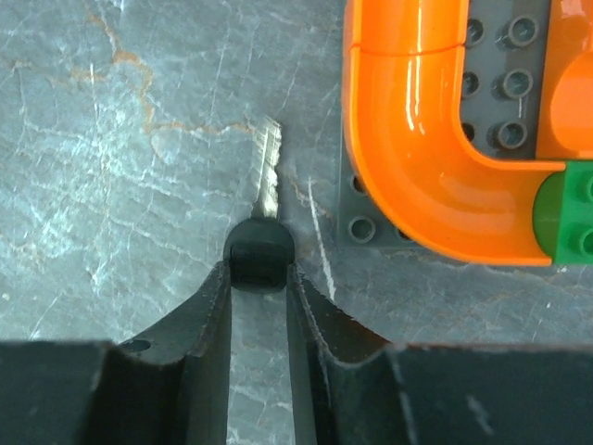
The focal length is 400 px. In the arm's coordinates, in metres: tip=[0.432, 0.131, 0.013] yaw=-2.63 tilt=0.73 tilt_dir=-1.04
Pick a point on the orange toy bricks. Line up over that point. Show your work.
Orange toy bricks: at (430, 139)
Where the gripper would land: (260, 268)
Gap right in the picture ≈ 0.051 m
Gap up in the picture ≈ 0.046 m
Picture right, in the arm's axes = (cos(yaw), sin(yaw)) = (cos(-2.63), sin(-2.63)) = (-0.872, -0.490)
Picture up, in the arm's axes = (-sin(yaw), cos(yaw)) = (0.490, -0.872)
Move = gap right × picture right + gap up × picture up = 0.051 × (-0.872, -0.490) + 0.046 × (0.490, -0.872) = (-0.022, -0.065) m
Target = tip + move = (0.432, 0.131) + (-0.022, -0.065) = (0.410, 0.066) m
Length of the move = √((-0.022)² + (-0.065)²) = 0.069 m
Lined up before the move (within 0.02 m)? 0.069 ≥ 0.02, so no
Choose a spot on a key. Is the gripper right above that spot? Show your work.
Key: at (261, 243)
Where the gripper would land: (260, 268)
Gap right in the picture ≈ 0.000 m
Gap up in the picture ≈ 0.010 m
Picture right, in the arm's axes = (cos(yaw), sin(yaw)) = (cos(-2.63), sin(-2.63)) = (-0.872, -0.490)
Picture up, in the arm's axes = (-sin(yaw), cos(yaw)) = (0.490, -0.872)
Move = gap right × picture right + gap up × picture up = 0.000 × (-0.872, -0.490) + 0.010 × (0.490, -0.872) = (0.005, -0.009) m
Target = tip + move = (0.432, 0.131) + (0.005, -0.009) = (0.437, 0.122) m
Length of the move = √(0.005² + (-0.009)²) = 0.010 m
Lined up (within 0.02 m)? 0.010 < 0.02, so yes
